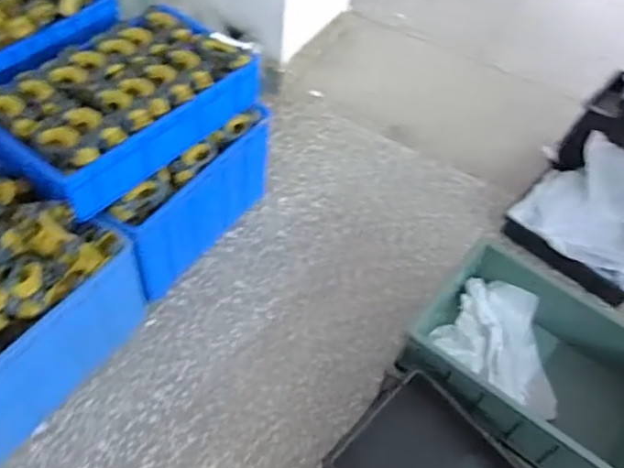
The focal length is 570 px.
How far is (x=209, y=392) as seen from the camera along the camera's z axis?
55.70 inches

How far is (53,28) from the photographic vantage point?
1.416m

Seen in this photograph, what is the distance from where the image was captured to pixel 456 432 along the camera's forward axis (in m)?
1.237

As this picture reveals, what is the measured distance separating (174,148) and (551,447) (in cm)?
105.4

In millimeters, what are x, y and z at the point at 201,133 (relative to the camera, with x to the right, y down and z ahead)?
(-285, -258, 1443)

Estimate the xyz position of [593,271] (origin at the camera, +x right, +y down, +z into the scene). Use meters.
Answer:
(0.765, 0.102, 1.578)

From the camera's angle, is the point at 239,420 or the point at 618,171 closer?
the point at 239,420

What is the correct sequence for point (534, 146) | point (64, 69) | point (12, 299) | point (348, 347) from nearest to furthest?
point (12, 299) → point (64, 69) → point (348, 347) → point (534, 146)

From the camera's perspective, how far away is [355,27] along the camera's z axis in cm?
229.8

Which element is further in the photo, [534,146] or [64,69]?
[534,146]

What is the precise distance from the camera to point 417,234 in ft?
5.837

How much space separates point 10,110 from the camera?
4.090 feet

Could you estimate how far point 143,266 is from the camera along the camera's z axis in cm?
140.0

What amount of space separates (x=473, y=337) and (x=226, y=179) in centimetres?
75.1

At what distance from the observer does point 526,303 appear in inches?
54.08

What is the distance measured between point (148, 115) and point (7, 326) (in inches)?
21.35

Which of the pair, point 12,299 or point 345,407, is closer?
point 12,299

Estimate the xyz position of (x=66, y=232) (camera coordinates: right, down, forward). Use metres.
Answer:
(-0.525, -0.004, 1.198)

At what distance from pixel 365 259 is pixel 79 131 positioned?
0.902 metres

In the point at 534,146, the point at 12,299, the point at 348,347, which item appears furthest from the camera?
the point at 534,146

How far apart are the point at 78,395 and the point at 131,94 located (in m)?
0.748

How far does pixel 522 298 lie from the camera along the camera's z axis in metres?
1.379

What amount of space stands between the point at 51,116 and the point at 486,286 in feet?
3.583
